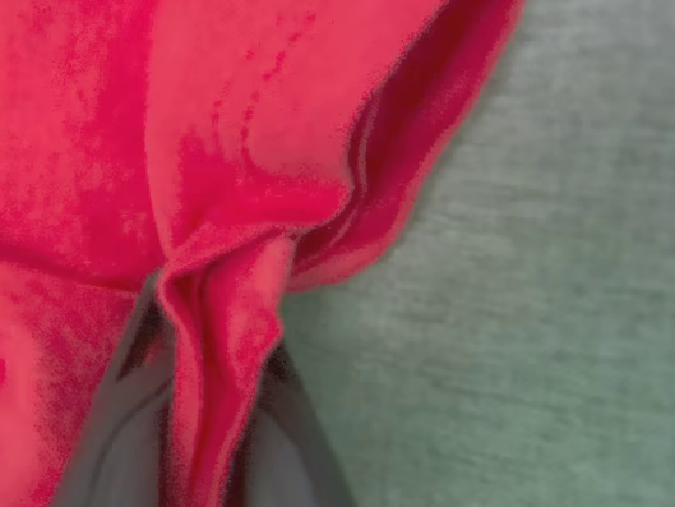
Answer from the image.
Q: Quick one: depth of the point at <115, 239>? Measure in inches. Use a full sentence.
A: The point at <115, 239> lies at roughly 3.9 in from the camera.
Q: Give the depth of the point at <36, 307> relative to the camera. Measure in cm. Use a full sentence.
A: Along the camera's viewing axis, the point at <36, 307> is 9.5 cm out.
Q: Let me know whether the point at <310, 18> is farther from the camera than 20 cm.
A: nope
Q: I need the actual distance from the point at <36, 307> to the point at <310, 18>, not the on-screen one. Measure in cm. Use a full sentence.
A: The distance from the point at <36, 307> to the point at <310, 18> is 6.1 cm.
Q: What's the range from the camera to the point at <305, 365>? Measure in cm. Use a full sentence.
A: The point at <305, 365> lies at roughly 9.9 cm from the camera.
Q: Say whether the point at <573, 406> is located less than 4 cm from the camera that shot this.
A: nope
